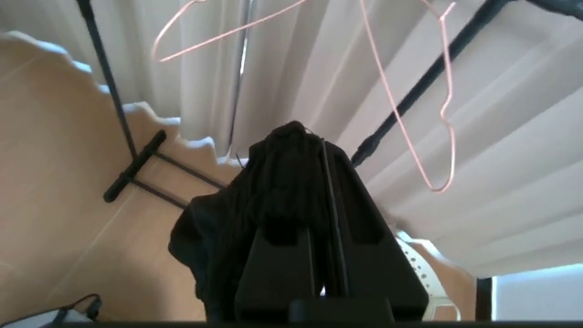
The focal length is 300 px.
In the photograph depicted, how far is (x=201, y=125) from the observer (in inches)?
53.42

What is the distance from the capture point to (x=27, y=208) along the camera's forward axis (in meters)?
1.16

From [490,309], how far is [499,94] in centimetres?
113.0

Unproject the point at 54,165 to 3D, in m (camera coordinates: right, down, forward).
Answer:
(-1.018, 0.008, 1.261)

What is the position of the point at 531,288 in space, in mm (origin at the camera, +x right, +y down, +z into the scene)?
(1002, 519, 1239)

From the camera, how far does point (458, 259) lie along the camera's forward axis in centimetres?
145.7

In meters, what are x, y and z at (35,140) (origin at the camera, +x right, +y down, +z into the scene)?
(-1.130, -0.105, 1.293)

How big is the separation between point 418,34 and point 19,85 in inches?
68.67

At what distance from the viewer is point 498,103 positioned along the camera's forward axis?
765mm

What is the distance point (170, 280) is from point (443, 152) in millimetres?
1109

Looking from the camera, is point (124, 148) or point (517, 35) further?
point (124, 148)

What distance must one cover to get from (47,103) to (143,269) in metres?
0.94

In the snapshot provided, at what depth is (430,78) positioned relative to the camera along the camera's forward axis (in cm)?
46.6

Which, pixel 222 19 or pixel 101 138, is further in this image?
pixel 101 138

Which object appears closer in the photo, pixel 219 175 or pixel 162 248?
pixel 162 248

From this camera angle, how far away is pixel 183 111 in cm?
124.4

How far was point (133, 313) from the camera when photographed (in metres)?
1.08

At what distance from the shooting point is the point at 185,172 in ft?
4.60

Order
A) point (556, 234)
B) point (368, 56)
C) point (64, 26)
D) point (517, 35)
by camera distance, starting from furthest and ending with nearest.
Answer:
point (64, 26)
point (556, 234)
point (368, 56)
point (517, 35)

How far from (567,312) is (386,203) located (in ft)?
2.38

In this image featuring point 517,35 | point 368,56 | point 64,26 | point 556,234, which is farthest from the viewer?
point 64,26

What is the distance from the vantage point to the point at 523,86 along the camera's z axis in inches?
27.70

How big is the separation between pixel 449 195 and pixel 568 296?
58.0 cm
